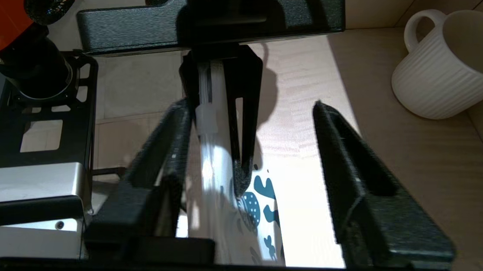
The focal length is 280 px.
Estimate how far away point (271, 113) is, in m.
0.34
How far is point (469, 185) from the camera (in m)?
0.31
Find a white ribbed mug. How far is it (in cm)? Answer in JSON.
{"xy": [449, 64], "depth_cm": 27.4}
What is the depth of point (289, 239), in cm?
27.4
